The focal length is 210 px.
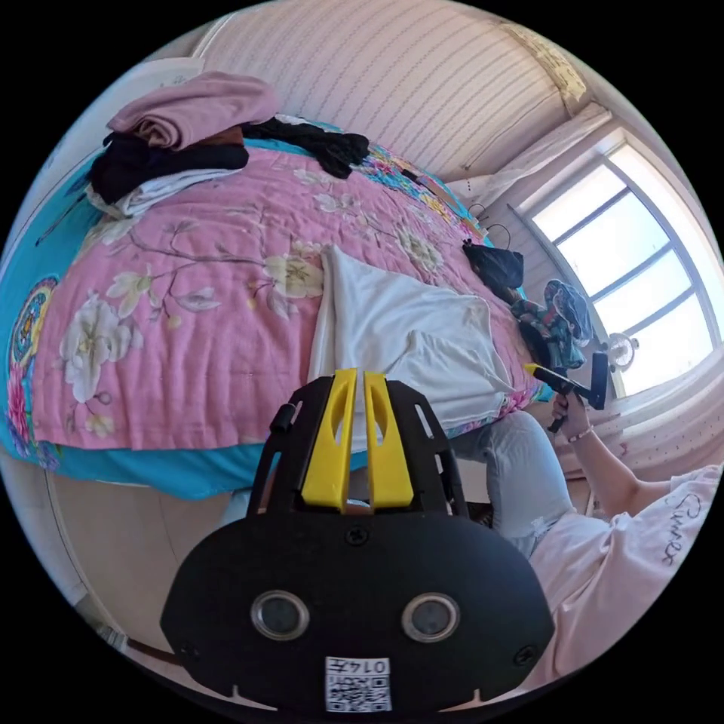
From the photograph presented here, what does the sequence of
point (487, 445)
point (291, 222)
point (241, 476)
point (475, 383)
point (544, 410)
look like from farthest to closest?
1. point (544, 410)
2. point (487, 445)
3. point (475, 383)
4. point (291, 222)
5. point (241, 476)

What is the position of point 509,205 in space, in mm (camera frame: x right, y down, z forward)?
(1386, -1579, 1392)

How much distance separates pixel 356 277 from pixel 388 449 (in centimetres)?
29.4

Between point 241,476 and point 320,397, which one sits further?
point 241,476

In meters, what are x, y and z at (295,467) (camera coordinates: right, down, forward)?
(-0.025, 0.034, 0.067)

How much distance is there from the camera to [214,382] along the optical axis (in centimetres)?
18.5

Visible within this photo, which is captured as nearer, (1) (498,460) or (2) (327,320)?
(2) (327,320)

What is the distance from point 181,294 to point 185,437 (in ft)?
0.530

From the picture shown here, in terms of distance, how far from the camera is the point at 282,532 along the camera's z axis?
0.146ft

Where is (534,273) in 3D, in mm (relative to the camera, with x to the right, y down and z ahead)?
(1432, -814, 1357)

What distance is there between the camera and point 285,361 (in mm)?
230

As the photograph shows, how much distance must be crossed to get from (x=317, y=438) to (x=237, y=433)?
0.165m

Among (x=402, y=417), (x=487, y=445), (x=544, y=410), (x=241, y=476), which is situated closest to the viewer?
(x=402, y=417)

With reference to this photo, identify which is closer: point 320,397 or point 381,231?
point 320,397

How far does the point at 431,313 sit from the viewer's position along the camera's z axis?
41.2 centimetres

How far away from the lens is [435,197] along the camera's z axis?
94.8 cm

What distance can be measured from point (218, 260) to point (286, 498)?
29.8 centimetres

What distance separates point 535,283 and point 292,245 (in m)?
1.954

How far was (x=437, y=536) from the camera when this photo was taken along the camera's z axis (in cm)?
4.4

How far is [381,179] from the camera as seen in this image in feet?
2.217

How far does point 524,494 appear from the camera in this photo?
0.352m

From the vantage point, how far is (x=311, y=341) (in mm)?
256

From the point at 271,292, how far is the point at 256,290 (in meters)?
0.019
